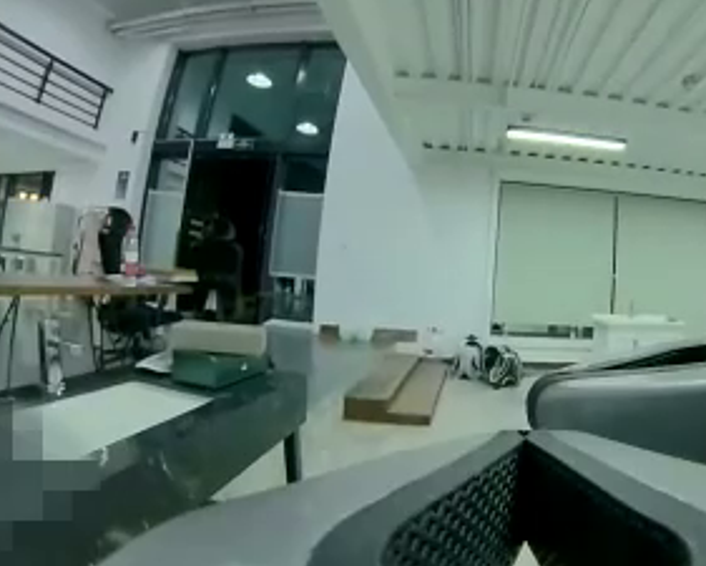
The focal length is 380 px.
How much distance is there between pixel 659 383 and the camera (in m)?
0.089

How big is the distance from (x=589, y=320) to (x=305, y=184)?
4.591 meters

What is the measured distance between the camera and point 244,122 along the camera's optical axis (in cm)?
610.9

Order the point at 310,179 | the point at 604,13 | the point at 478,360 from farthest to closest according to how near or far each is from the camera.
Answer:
1. the point at 310,179
2. the point at 478,360
3. the point at 604,13

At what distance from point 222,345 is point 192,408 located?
22.8 centimetres

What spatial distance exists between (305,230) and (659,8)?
16.567 ft

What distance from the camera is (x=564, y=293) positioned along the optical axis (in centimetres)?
456.4

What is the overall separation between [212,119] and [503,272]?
17.359 feet

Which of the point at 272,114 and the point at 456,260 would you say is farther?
the point at 272,114

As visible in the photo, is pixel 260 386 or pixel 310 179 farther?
pixel 310 179

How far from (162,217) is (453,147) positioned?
15.893 ft

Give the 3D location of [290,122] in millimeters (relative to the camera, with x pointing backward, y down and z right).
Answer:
(-5866, -2430, -1074)

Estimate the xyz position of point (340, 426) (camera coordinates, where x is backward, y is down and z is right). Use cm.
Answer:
(-288.7, 105.9, -13.0)

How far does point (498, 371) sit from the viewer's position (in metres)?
3.991

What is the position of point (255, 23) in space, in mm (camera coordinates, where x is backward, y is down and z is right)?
(-5561, -3943, -1829)

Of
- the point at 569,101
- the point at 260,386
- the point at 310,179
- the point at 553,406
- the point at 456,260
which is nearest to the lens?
the point at 553,406

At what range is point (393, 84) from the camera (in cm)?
307.7

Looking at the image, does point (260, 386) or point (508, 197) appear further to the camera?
point (508, 197)

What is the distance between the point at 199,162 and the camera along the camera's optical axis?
6285 millimetres

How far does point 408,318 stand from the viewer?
5060 mm

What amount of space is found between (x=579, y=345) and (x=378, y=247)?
3117 mm

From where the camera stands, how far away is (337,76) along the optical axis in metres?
5.658

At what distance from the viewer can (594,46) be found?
1.986 metres
